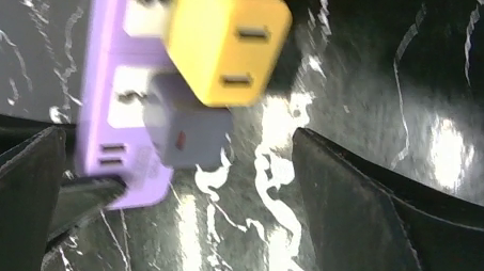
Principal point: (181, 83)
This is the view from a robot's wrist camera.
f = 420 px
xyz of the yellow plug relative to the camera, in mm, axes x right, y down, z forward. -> (15, -17, 134)
